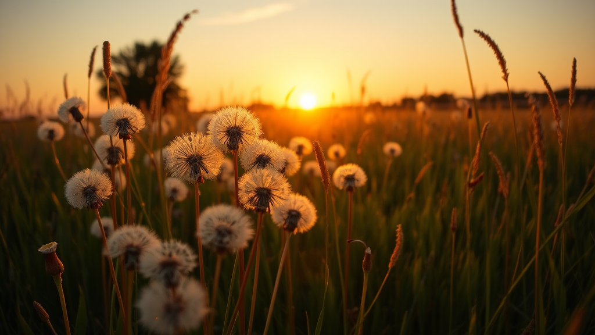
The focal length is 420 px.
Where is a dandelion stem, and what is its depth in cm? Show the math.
Location: (57, 161)
Edges: (50, 141), (64, 181)
Apparent size = sqrt((64 - 50)**2 + (181 - 141)**2) = 42 px
Actual size ~ 5.2 cm
Distance from the camera = focal length * actual size / apparent size = 420 * 5.2 / 42 = 52.0 cm
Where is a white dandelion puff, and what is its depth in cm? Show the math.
Location: (193, 158)
Edges: (168, 154), (221, 162)
Apparent size = sqrt((221 - 168)**2 + (162 - 154)**2) = 54 px
Actual size ~ 4.0 cm
Distance from the camera = focal length * actual size / apparent size = 420 * 4.0 / 54 = 31.1 cm
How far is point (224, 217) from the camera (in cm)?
26.2
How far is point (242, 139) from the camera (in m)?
0.330
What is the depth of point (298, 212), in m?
0.316
